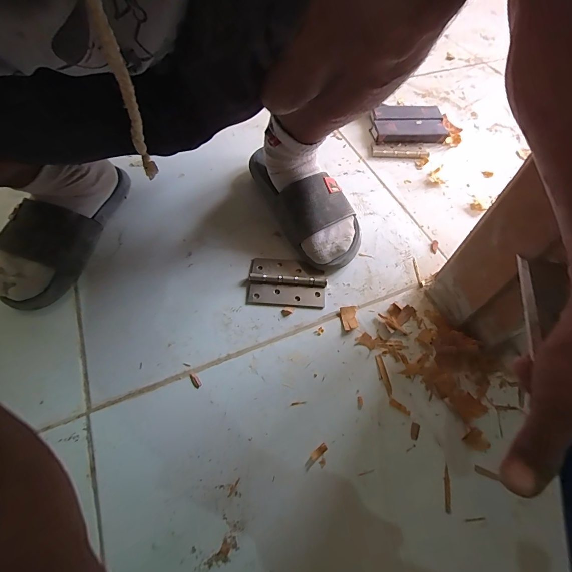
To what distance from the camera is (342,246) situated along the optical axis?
0.440m

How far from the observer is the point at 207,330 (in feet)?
1.320

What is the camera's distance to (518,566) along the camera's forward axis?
0.947ft

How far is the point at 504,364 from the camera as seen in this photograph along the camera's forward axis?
0.392 meters

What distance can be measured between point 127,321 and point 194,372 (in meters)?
0.120

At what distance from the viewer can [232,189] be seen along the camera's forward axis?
21.49 inches

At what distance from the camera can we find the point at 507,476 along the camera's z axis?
19.1cm

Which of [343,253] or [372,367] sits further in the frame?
[343,253]

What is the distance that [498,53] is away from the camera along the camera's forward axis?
3.030ft

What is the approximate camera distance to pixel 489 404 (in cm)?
36.6

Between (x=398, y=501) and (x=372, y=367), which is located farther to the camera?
(x=372, y=367)

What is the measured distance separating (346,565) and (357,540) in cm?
2.1

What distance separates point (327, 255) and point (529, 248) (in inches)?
8.58

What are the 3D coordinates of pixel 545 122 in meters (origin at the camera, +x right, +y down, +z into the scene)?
(0.154, -0.097, 0.192)

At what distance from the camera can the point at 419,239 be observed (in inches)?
19.72

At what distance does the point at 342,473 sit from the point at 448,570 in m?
0.113

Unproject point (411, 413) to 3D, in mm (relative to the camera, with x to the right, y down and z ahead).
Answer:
(139, 141, 357)

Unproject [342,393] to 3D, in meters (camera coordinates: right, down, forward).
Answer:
(0.064, 0.122, 0.366)

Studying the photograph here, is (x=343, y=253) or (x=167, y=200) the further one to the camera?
(x=167, y=200)

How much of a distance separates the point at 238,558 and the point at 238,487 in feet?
0.177

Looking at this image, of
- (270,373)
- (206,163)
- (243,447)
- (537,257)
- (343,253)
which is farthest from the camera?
(206,163)

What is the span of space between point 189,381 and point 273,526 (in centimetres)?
16.5

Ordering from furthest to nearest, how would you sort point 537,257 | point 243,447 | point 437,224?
1. point 437,224
2. point 243,447
3. point 537,257
